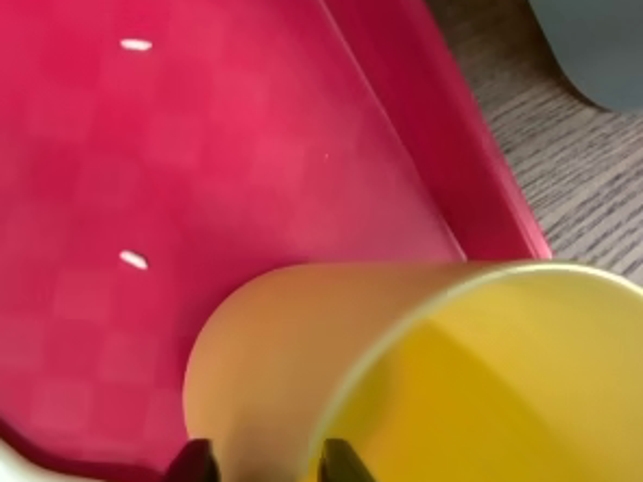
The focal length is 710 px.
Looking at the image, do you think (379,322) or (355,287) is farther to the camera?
(355,287)

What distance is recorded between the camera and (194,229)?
0.514 ft

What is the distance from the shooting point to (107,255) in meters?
0.150

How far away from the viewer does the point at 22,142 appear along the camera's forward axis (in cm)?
14.2

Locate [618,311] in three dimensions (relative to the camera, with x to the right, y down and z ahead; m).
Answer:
(0.044, 0.010, 0.109)

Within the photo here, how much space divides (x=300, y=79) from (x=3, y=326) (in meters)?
0.085

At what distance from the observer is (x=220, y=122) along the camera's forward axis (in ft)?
0.514

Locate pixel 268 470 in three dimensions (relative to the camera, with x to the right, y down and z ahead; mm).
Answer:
(-7, 29, 89)

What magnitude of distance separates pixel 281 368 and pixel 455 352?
5.7 centimetres

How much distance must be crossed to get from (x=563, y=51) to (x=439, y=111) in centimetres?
4.5

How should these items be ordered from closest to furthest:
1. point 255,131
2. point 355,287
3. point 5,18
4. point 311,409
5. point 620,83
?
point 311,409, point 355,287, point 5,18, point 255,131, point 620,83

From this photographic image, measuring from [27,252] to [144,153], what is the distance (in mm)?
33

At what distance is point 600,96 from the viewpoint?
18.8cm

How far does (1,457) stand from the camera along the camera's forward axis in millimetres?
144

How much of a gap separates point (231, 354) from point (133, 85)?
2.46 inches

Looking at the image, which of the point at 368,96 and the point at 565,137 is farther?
the point at 565,137

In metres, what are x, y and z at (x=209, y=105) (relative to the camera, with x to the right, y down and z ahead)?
(-0.025, -0.030, 0.155)

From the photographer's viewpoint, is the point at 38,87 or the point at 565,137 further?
the point at 565,137

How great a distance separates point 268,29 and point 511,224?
0.073 m

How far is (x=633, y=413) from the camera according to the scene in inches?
4.74

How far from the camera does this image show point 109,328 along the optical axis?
15.2 cm

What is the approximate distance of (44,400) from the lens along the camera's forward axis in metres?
0.149

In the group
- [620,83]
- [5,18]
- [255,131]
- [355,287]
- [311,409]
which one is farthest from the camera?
[620,83]
